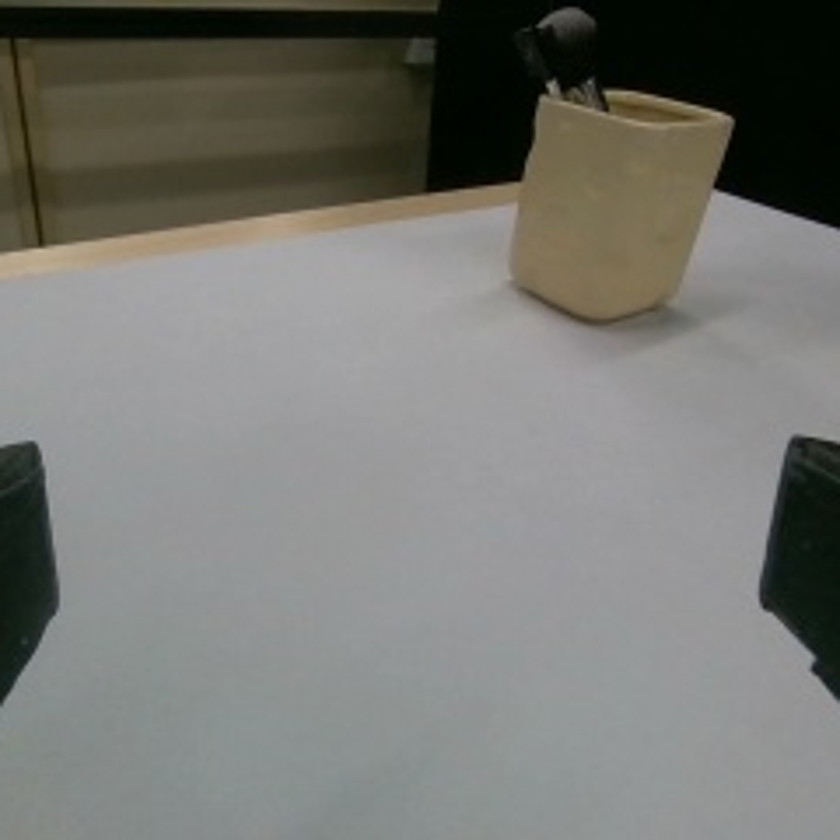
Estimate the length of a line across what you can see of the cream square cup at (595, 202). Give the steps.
Physical size ≈ 9.5 cm
Edges: (523, 186), (698, 225)
Apparent size = sqrt((698 - 523)^2 + (225 - 186)^2) = 179 px
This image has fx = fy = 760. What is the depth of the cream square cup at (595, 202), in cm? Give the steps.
Depth = focal length * physical size / apparent size = 760 * 9.5 / 179 = 40.3 cm
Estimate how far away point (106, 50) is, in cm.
139.1
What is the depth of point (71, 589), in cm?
23.4
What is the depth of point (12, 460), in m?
0.09
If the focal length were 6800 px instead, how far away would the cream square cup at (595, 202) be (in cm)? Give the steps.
Depth = focal length * physical size / apparent size = 6800 * 9.5 / 179 = 360.9 cm
